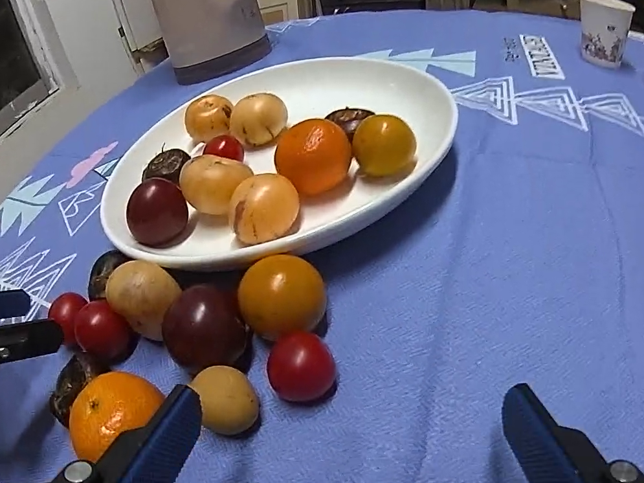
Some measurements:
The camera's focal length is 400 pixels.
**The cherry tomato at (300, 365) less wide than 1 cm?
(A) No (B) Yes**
A

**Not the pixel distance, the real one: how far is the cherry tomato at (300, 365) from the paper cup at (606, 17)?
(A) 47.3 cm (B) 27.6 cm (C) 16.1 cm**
A

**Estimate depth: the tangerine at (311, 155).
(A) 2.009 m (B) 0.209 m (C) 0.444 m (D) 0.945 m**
B

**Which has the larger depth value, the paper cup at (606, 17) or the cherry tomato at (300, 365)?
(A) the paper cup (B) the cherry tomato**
A

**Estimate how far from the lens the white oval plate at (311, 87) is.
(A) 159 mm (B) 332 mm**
B

